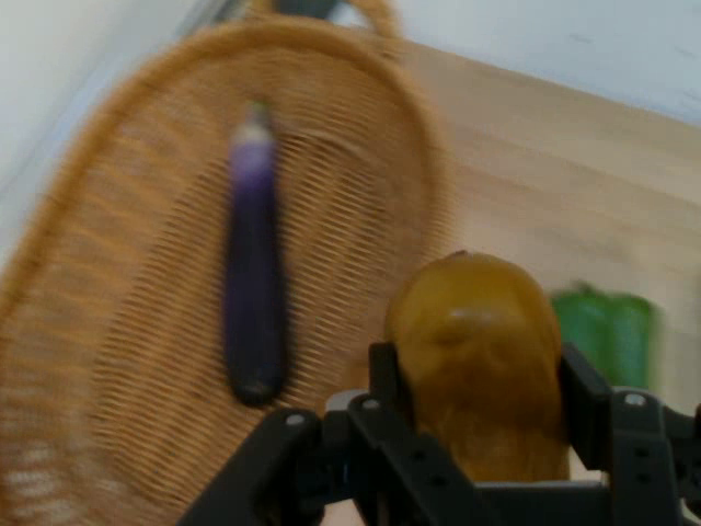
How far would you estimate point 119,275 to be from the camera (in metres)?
0.448

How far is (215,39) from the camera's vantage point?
412 mm

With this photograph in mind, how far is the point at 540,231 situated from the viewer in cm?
43.0

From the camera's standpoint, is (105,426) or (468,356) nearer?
(468,356)

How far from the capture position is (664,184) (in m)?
0.416

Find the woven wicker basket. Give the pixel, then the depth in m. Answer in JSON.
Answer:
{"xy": [144, 361], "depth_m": 0.441}

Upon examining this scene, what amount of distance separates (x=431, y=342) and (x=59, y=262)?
34.4 cm

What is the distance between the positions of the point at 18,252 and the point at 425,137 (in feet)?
0.870

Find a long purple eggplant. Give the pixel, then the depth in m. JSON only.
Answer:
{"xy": [253, 295], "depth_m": 0.406}

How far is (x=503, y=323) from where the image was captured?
0.162 metres

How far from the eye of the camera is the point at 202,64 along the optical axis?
425 millimetres

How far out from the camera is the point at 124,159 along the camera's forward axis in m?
0.441

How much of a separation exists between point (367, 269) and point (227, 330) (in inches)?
3.76

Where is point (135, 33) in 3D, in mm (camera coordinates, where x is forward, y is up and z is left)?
(570, 195, 184)

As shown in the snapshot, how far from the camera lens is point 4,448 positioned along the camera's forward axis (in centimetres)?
41.6

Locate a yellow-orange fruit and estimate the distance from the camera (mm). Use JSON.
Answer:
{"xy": [478, 352], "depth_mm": 160}

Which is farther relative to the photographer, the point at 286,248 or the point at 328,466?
the point at 286,248

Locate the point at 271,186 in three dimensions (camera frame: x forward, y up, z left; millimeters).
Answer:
(438, 50, 53)

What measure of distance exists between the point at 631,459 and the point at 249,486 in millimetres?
62

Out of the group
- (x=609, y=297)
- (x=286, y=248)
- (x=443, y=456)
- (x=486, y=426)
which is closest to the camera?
(x=443, y=456)
